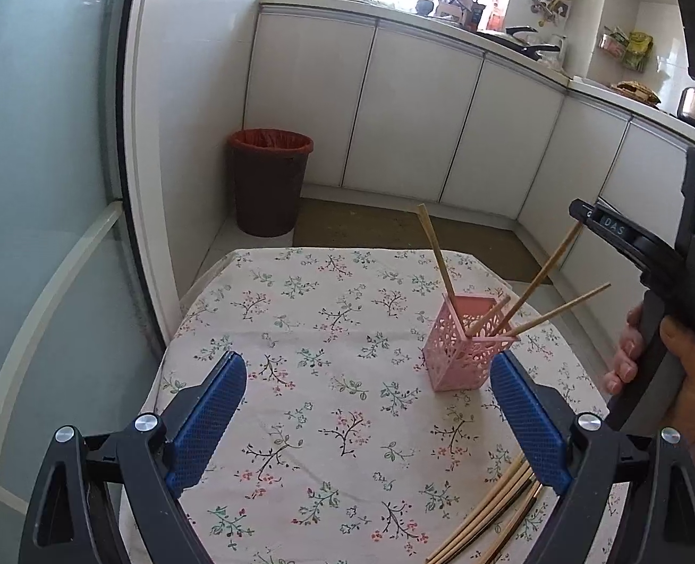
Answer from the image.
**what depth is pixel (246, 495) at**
approximately 246 mm

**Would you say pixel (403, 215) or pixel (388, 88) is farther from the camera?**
pixel (403, 215)

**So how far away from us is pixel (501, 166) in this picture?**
approximately 1174 mm

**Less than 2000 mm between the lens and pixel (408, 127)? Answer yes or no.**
yes

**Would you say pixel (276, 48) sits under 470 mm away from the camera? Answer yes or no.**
no

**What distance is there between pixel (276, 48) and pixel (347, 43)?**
approximately 239 mm

